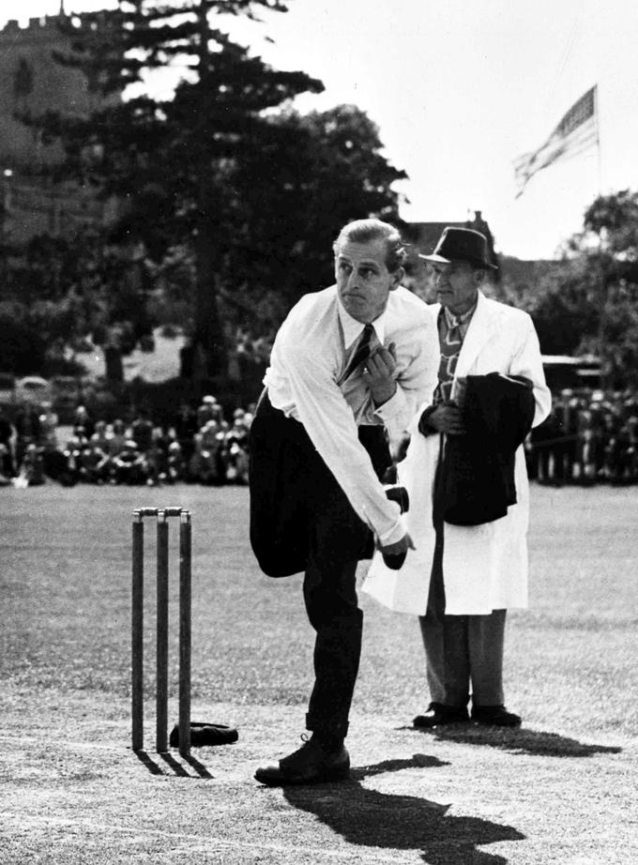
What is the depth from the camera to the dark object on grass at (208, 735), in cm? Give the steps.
Edge pixels: (169, 735), (238, 733)
Real size across the view ≈ 28.4 cm
Apparent size = √((238 − 169)² + (735 − 733)²) = 69 px
Focal length ≈ 1730 px
Depth = focal length × real size / apparent size = 1730 × 28.4 / 69 = 712.1 cm
